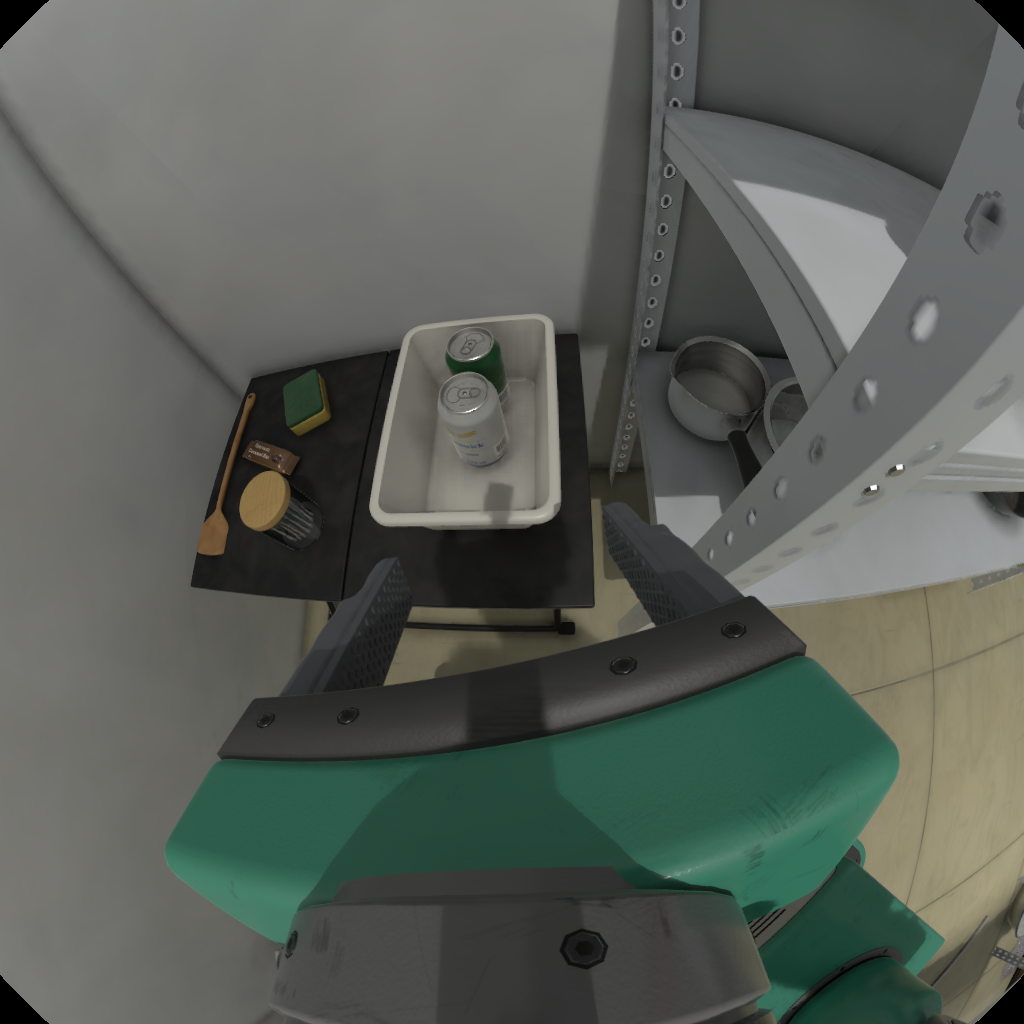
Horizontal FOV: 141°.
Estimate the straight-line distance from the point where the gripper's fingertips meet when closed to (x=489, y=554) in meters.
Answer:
0.288

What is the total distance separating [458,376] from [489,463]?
115mm

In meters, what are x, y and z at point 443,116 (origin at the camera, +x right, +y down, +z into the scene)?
(-0.068, -0.395, 0.278)

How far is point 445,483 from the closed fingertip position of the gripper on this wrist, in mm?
338

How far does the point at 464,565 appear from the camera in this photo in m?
0.470

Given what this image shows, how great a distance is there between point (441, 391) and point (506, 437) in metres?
0.103

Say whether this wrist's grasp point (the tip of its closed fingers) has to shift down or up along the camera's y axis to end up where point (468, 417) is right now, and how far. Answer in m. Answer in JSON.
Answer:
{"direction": "up", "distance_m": 0.115}

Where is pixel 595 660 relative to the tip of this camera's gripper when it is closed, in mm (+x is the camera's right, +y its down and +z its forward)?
(18, 6, -117)

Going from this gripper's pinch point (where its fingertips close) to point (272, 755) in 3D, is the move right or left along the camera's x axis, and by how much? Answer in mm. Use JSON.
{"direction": "left", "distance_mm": 40}

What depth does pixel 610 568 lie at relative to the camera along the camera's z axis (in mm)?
896

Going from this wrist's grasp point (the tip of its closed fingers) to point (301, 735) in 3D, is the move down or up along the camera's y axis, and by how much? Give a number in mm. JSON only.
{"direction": "down", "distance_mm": 22}

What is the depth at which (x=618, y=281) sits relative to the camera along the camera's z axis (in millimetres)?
485

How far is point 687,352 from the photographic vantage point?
519 mm

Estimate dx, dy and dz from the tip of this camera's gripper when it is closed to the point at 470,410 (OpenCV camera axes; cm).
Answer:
(-3.8, -12.1, 22.0)

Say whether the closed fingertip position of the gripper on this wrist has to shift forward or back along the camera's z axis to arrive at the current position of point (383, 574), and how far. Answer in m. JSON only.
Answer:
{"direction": "back", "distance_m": 0.020}

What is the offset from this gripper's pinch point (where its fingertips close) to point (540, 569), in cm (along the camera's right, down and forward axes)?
(3.5, 4.4, 27.2)

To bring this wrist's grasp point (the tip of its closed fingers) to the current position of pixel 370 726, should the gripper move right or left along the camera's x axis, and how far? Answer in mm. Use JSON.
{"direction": "left", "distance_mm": 21}

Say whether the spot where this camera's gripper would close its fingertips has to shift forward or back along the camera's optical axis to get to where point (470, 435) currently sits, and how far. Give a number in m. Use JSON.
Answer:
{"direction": "forward", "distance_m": 0.249}

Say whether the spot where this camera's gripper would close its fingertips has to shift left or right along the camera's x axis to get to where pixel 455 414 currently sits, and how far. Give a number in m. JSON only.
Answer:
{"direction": "left", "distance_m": 0.054}

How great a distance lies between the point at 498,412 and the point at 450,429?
0.054 meters
